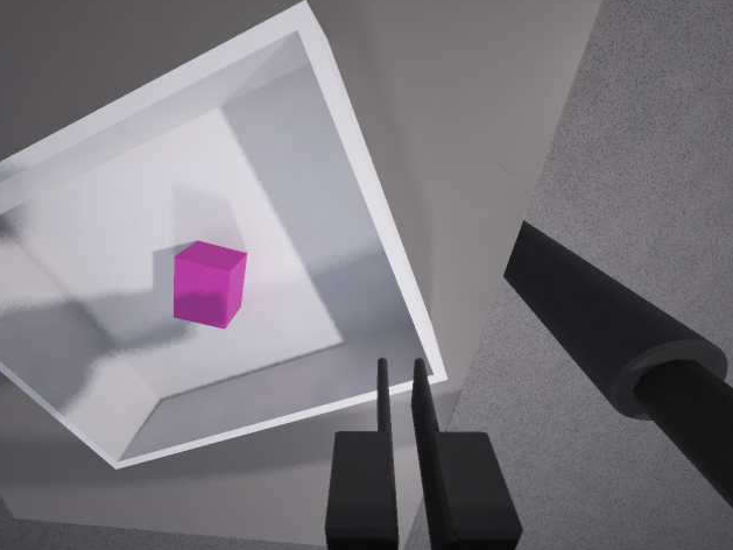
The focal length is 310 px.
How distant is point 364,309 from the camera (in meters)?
0.25

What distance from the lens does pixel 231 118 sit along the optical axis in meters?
0.19

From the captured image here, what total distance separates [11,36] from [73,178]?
78 mm

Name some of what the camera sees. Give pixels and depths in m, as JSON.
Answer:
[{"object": "block", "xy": [209, 283], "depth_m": 0.207}, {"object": "bin", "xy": [221, 184], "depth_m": 0.209}]

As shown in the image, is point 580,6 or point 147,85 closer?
point 147,85

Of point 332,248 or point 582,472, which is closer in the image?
point 332,248

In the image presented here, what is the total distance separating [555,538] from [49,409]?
260.5cm

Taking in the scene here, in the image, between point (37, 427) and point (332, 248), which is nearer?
point (332, 248)

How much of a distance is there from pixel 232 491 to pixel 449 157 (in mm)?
426

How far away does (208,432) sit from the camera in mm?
236

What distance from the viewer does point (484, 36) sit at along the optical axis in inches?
6.84

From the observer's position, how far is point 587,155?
3.059 feet

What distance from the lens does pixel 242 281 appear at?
23.8cm

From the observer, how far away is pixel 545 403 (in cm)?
138.7

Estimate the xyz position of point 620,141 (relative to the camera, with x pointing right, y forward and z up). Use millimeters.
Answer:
(744, 914, 392)

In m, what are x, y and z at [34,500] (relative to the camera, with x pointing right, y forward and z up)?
(-0.407, 0.384, -0.276)

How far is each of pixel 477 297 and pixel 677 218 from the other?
3.979ft

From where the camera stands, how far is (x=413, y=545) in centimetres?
194.1
